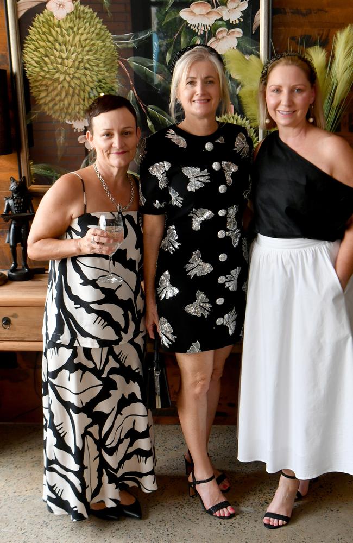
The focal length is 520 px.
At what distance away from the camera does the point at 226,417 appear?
3.00m

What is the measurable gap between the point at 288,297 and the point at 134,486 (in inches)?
45.2

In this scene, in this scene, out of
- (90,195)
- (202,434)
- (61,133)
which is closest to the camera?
(90,195)

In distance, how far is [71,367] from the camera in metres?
1.96

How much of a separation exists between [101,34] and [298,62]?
1.10 metres

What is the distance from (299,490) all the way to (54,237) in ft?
5.11

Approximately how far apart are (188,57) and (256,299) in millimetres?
942

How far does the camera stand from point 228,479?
8.18ft

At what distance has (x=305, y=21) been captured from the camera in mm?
2459

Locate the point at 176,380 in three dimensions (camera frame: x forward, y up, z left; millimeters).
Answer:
(2941, -616, 2)

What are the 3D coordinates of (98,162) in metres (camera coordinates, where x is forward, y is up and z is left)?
(1.93, 0.40, 0.29)

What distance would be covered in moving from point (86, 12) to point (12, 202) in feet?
3.21

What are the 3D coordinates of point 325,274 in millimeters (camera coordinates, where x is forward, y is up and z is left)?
(1958, -11, -559)

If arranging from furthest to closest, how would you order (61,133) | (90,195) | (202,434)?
(61,133), (202,434), (90,195)

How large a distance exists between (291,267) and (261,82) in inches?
28.7

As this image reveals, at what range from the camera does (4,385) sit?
3.00 metres

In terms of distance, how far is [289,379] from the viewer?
207 centimetres

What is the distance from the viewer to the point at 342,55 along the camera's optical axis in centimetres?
229

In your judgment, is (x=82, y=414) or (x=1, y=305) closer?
(x=82, y=414)

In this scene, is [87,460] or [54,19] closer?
[87,460]

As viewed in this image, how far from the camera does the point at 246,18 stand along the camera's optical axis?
2.48 metres

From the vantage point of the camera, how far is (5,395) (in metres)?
3.01

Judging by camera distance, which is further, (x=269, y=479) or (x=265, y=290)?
(x=269, y=479)
